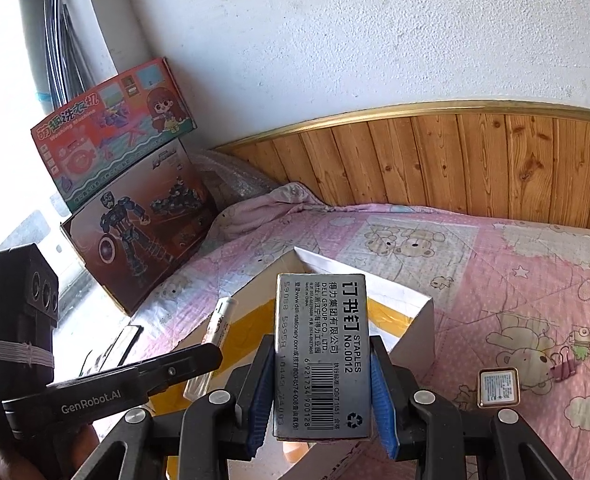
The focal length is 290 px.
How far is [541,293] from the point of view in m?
0.297

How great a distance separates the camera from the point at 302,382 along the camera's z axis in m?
0.098

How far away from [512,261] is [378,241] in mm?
262

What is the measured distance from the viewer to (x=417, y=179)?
548 millimetres

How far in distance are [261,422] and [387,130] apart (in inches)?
22.00

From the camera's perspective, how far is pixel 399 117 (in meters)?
0.491

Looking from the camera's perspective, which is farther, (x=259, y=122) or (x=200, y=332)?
(x=259, y=122)

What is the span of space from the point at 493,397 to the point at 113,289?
2.736ft

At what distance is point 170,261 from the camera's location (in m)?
0.806

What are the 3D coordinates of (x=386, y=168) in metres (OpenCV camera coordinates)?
(0.192, -0.155, 0.580)

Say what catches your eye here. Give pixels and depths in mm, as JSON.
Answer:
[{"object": "grey staple box", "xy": [322, 353], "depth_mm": 103}]

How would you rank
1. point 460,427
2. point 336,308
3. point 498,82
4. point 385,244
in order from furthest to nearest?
point 385,244, point 498,82, point 336,308, point 460,427

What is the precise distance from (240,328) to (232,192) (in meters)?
0.523

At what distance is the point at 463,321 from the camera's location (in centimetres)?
33.1

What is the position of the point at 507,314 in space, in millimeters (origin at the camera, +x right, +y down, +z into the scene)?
(288, 96, 303)

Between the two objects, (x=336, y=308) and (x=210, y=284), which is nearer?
(x=336, y=308)

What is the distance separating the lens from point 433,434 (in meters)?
0.054

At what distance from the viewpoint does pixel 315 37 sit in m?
0.478
